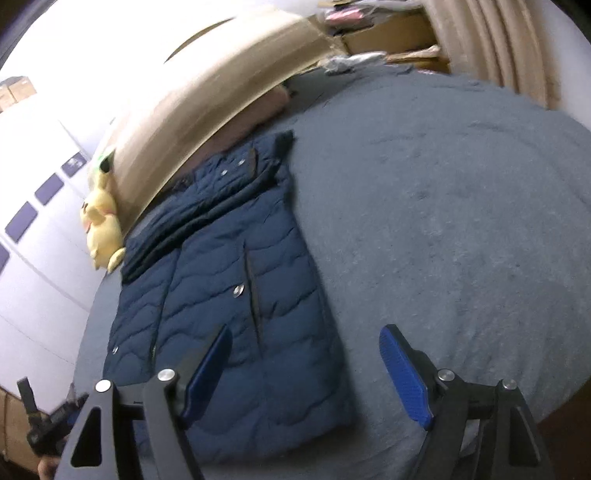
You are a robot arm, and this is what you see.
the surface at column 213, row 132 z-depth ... 688 mm
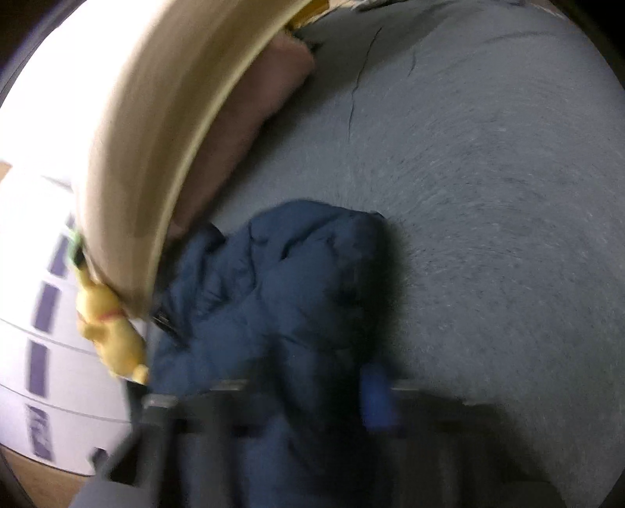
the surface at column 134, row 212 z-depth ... 346 mm
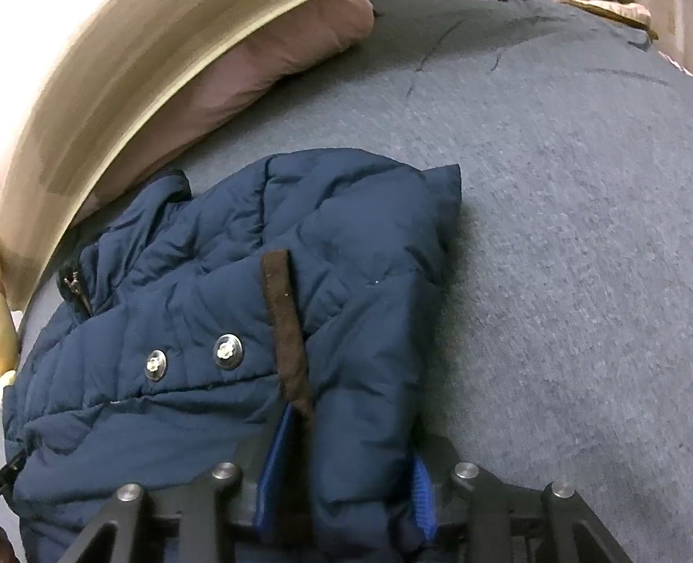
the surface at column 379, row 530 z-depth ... 74 mm
